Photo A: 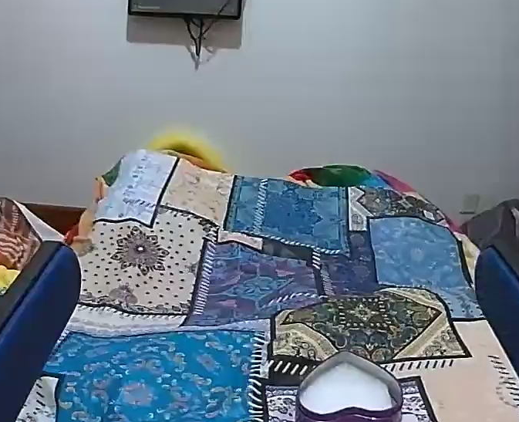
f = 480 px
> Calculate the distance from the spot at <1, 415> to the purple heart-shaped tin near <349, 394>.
418 millimetres.
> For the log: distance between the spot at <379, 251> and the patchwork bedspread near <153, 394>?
609 millimetres.
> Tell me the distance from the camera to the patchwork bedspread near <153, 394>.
474 millimetres.
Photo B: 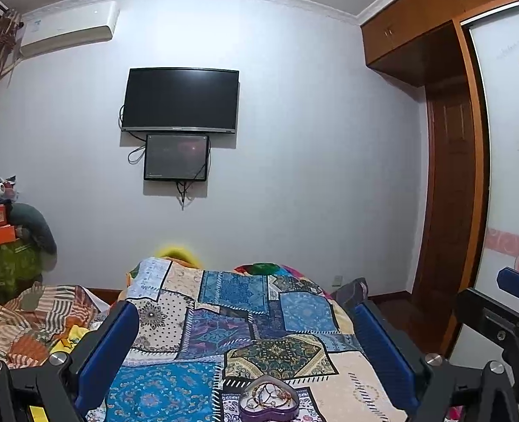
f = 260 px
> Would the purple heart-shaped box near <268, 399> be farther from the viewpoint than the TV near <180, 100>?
No.
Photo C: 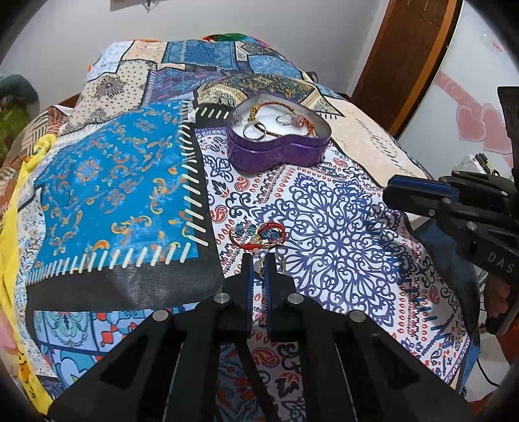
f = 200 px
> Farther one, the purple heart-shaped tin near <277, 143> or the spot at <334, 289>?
The purple heart-shaped tin near <277, 143>.
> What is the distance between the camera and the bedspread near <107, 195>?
125 millimetres.
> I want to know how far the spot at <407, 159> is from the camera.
265 millimetres.
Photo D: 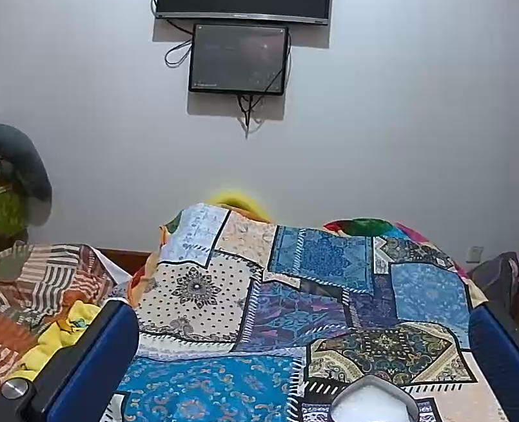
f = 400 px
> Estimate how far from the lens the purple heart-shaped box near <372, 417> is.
391 millimetres.
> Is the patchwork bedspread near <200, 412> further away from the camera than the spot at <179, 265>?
No.
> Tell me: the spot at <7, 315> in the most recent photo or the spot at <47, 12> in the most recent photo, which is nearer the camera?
The spot at <7, 315> in the most recent photo.
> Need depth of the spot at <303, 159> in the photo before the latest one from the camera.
184 millimetres.
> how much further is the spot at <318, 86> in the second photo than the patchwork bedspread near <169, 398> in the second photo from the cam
1416 millimetres.
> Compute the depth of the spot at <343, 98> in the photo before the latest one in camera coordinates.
362 millimetres.
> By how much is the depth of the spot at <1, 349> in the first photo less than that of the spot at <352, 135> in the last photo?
1612 millimetres.
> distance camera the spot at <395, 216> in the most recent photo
1792 millimetres.
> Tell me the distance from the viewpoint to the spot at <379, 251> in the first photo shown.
955 millimetres.
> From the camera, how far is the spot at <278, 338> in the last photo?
664 millimetres.
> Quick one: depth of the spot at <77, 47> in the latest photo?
1595 millimetres.
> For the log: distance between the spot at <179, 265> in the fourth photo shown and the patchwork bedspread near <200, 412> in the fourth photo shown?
456 millimetres.
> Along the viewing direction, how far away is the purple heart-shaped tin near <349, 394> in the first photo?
445 millimetres.
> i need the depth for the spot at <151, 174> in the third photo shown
145 millimetres.
